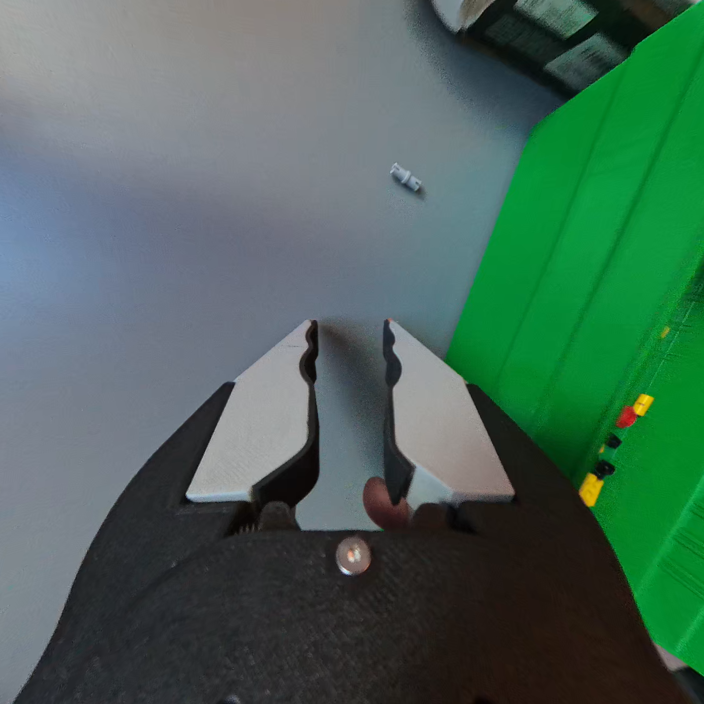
### What's the 3D distance the spot at pixel (351, 633) to the spot at pixel (71, 272)? [cm] Round it.
16 cm

### what is distance of the spot at pixel (337, 285) to the camera
[cm] Round it.
16 cm

### The spot at pixel (72, 451) nearer to the lens than the spot at pixel (552, 339)?
No

### Give me the direct distance from the spot at pixel (552, 339) to the spot at pixel (146, 8). [cm] Round it.
20 cm

### Which is the closer of the two, the spot at pixel (351, 633) or the spot at pixel (146, 8)?
The spot at pixel (351, 633)

### Any idea how far the spot at pixel (337, 285) is from the spot at pixel (18, 375)? [cm] Round it.
15 cm

### Please report the distance between the lens and the spot at pixel (71, 272). [cm] Round it.
13 cm

### Tell me the distance between the camera and the spot at pixel (18, 375). [cm] Round it.
13 cm

